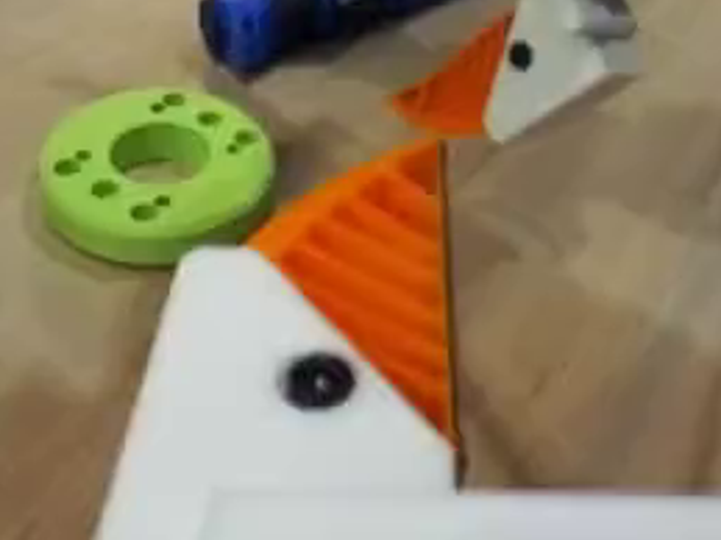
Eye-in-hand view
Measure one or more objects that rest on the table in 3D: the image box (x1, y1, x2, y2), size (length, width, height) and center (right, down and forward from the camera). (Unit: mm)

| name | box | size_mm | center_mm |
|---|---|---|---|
| green plastic ring | [39, 89, 276, 267] | [84, 84, 21] | [-79, -34, 401] |

